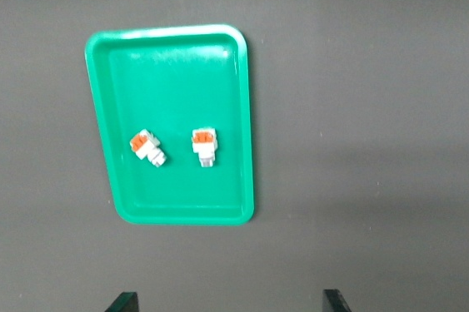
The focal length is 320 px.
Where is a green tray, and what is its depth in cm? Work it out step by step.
Position in the image: (169, 82)
Edge pixels: (165, 28), (174, 223)
Size in pixels = √((174 − 165)² + (223 − 28)²) = 195 px
Real size ≈ 33.0 cm
Distance from the camera = focal length × real size / size in pixels = 320 × 33.0 / 195 = 54.2 cm
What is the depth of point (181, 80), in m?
0.539
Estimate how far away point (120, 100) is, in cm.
56.3
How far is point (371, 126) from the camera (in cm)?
52.8
